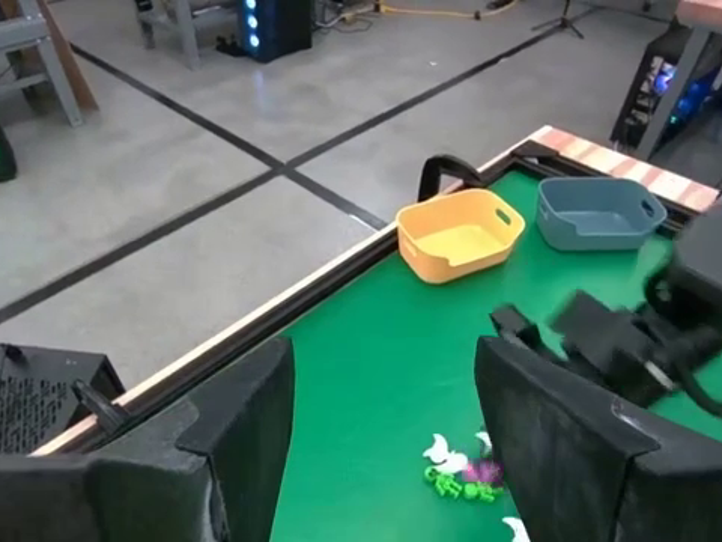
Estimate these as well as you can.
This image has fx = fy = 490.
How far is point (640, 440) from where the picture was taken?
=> ~0.2ft.
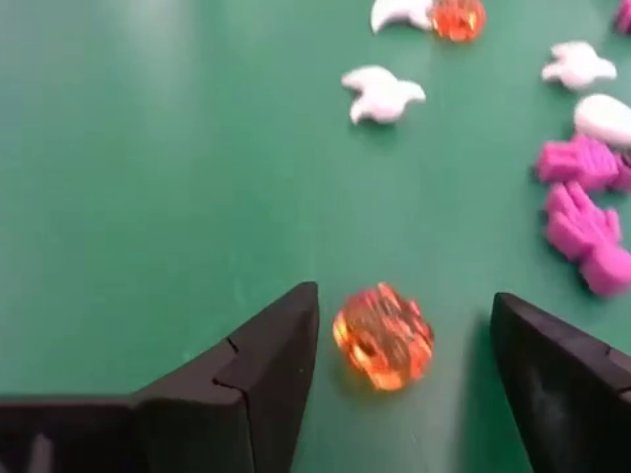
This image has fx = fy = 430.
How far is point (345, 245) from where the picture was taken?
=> ~0.4ft.
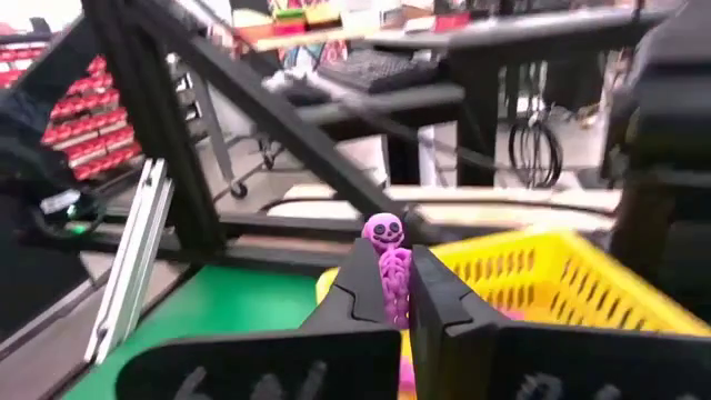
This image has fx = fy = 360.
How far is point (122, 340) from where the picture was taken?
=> ~0.9ft.
